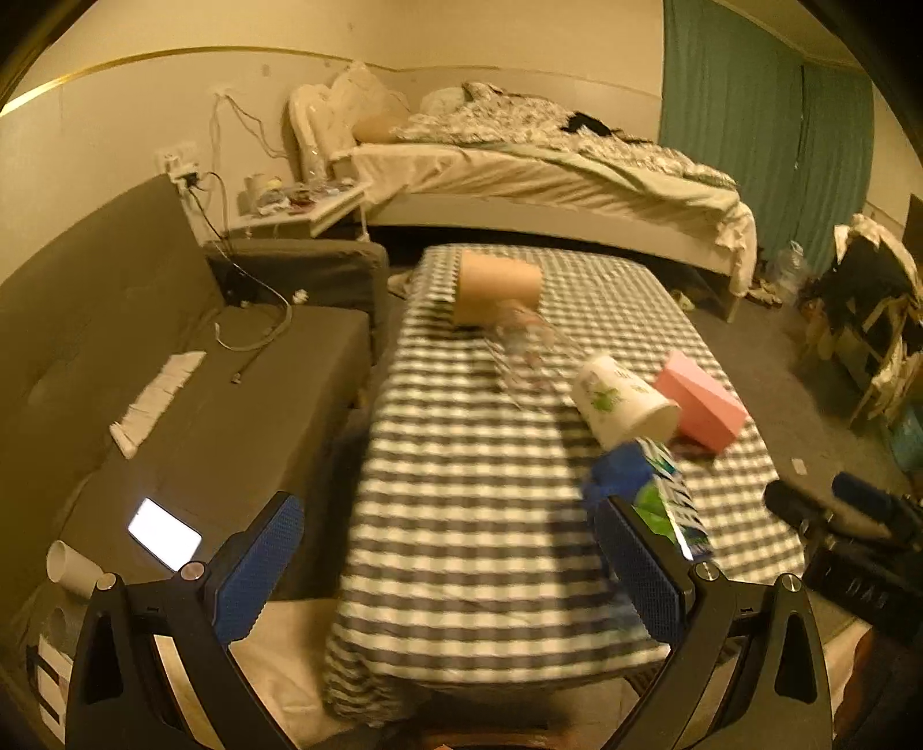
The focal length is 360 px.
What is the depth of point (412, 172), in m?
1.261
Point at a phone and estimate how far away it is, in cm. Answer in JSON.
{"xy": [165, 535], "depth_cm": 38.7}
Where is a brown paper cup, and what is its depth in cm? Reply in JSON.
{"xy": [488, 280], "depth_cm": 33.8}
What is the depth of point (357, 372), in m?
0.818
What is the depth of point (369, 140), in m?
1.357
